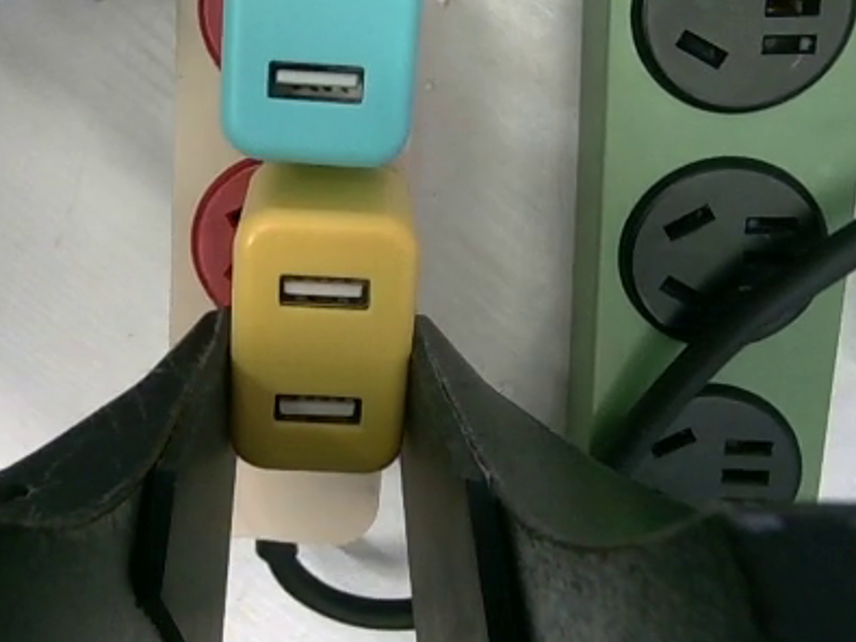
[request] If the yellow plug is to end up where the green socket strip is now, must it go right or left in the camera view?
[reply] right
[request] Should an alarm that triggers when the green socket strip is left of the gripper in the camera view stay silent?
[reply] yes
